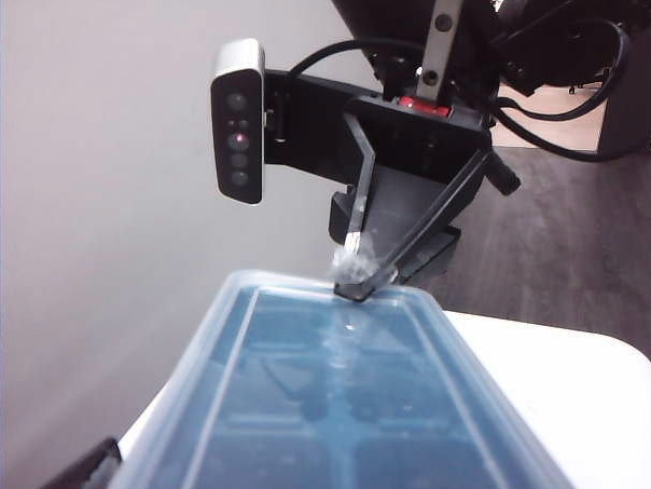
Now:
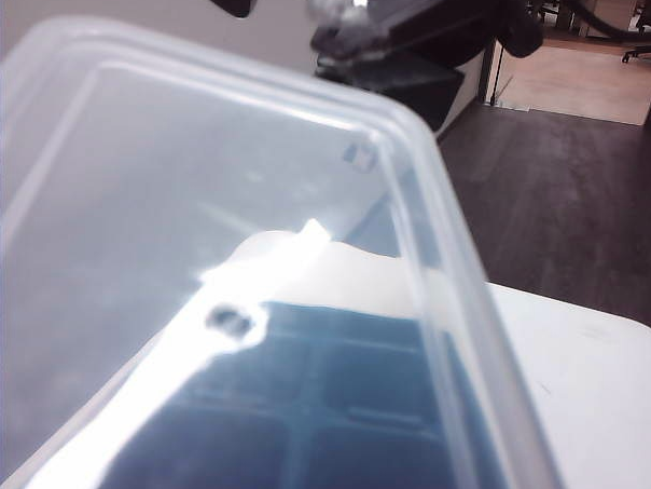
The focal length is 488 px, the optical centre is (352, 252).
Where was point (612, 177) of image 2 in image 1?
[574, 202]
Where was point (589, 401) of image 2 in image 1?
[578, 417]
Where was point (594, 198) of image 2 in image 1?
[560, 223]
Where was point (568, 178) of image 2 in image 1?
[533, 207]
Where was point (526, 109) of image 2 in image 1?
hidden
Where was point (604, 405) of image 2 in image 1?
[593, 420]
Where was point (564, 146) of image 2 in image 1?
[525, 177]
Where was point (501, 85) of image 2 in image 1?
hidden
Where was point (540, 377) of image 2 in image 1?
[531, 400]
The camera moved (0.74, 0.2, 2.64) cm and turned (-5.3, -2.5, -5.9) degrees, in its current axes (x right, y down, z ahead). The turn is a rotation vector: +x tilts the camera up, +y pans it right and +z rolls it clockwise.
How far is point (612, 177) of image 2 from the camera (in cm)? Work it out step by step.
Match in image 1: (574, 202)
Lens distortion: small
With the camera's turn undone = (574, 202) rotated by (5.3, 2.5, 5.9) degrees = (610, 179)
Parallax in x = 610 - 612 = -2 px, too small to triangulate
Estimated depth ~ 230.0 cm
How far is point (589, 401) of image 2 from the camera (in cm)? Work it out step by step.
Match in image 1: (578, 417)
Lens distortion: small
With the camera's turn undone = (578, 417) rotated by (5.3, 2.5, 5.9) degrees = (582, 394)
Parallax in x = 582 - 589 = -7 px, too small to triangulate
Estimated depth ~ 39.0 cm
